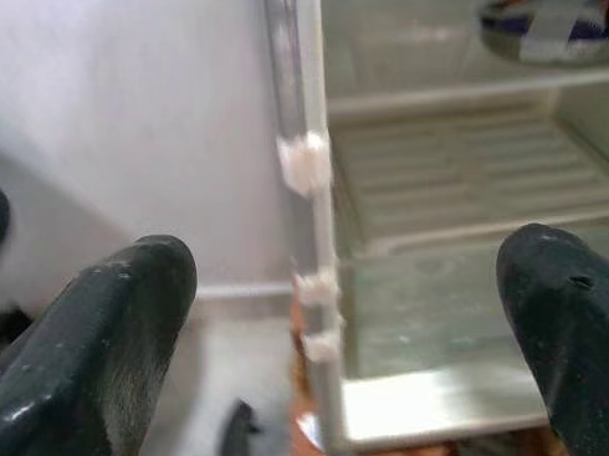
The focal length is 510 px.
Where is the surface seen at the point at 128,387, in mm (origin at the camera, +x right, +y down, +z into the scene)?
(-25, 23, 72)

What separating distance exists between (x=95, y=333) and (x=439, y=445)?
674 millimetres

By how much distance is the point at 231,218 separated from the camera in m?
0.921

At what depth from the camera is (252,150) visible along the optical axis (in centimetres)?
84.6

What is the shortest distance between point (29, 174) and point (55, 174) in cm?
4.6

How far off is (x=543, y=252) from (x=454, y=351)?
61.4 centimetres

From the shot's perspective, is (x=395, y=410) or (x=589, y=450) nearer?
(x=589, y=450)

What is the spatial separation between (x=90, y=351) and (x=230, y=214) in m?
0.862

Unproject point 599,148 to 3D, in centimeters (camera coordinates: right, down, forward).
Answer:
(38.0, -10.2, 63.3)

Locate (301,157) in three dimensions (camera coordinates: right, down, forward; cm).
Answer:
(-0.2, -4.8, 34.3)

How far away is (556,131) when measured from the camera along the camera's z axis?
647 mm

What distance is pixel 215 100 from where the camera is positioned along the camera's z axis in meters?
0.799

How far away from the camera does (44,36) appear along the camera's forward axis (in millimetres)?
740

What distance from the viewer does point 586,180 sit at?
560mm

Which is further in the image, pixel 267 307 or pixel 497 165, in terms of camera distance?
pixel 267 307

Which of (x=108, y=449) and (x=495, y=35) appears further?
(x=495, y=35)

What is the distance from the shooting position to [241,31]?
2.405 ft

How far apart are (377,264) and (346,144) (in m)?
0.204

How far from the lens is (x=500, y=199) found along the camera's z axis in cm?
54.8

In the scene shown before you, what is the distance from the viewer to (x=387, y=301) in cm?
57.4

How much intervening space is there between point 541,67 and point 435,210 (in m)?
0.176

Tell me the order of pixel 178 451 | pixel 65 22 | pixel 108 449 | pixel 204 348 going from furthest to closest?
pixel 204 348
pixel 178 451
pixel 65 22
pixel 108 449

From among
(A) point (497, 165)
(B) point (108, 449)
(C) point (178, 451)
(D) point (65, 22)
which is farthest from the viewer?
(C) point (178, 451)
